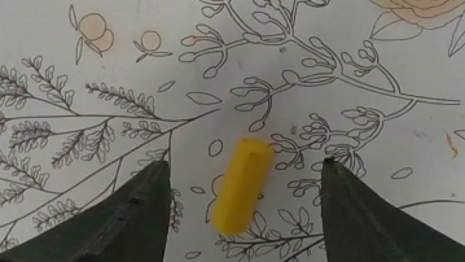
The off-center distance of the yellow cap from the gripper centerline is 0.1 cm left.
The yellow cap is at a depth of 16.7 cm.
